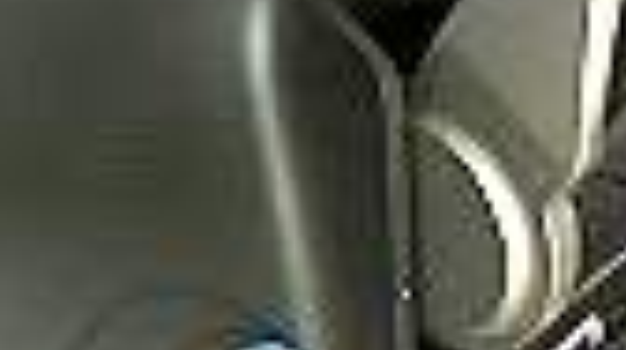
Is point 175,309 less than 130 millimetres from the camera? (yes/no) no
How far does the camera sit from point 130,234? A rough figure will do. Somewhere near 243 millimetres.
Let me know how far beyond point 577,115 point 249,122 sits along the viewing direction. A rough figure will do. Something like 41 millimetres.
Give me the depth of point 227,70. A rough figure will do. That's 258 millimetres.
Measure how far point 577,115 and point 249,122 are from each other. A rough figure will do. 121 millimetres
